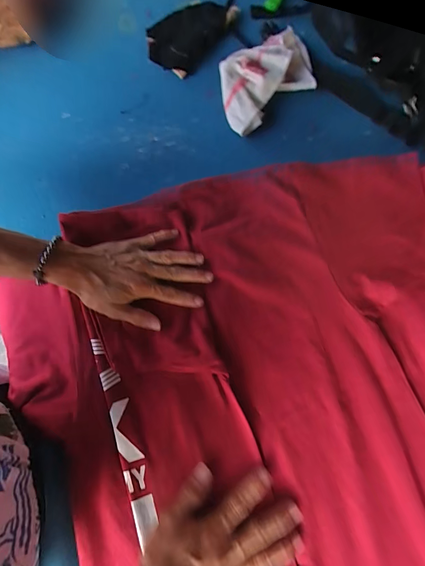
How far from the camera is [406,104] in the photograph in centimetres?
49.9

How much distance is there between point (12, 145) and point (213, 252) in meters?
0.577

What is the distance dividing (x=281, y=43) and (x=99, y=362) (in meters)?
0.572

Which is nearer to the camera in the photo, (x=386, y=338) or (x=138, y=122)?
(x=386, y=338)

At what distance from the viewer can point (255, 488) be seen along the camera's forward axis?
348 millimetres

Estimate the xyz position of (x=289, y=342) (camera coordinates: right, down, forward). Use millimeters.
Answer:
(99, 77, 410)

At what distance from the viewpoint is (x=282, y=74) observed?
0.514 metres

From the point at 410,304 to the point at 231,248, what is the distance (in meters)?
0.240

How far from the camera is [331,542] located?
0.344 meters

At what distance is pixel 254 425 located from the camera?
1.218ft

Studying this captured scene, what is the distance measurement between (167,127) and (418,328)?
18.06 inches

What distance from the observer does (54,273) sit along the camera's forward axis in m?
0.364

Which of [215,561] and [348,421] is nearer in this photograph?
[215,561]

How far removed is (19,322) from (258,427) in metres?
0.331

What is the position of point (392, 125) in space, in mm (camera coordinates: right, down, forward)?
(288, -253, 509)

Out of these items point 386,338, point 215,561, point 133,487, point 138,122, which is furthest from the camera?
point 138,122

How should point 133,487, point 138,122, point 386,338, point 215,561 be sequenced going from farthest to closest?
point 138,122 > point 386,338 > point 133,487 > point 215,561

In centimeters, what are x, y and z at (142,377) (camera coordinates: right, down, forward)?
(-8.4, 11.4, 38.0)

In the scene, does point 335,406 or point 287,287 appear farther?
point 287,287

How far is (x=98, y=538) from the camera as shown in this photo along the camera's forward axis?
1.110 ft

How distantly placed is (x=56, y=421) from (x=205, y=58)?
24.10 inches

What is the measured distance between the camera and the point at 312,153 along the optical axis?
1.730 ft

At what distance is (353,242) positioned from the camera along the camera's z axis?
0.428 meters
